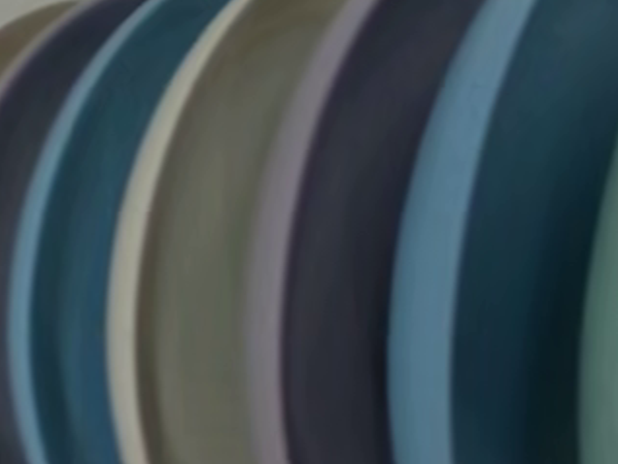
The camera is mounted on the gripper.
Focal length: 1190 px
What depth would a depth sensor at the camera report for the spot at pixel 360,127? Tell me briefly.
The depth is 0.255 m.
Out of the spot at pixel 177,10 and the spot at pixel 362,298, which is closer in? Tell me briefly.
Closer: the spot at pixel 362,298
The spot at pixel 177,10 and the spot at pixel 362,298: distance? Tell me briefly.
About 0.107 m, straight-line.
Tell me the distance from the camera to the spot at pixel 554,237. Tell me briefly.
Roughly 0.228 m.
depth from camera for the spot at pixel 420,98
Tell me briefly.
The camera is 0.266 m from the spot at pixel 420,98.
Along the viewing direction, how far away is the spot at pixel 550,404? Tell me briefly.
It's about 0.226 m away.
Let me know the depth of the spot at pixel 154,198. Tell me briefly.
Looks like 0.269 m.
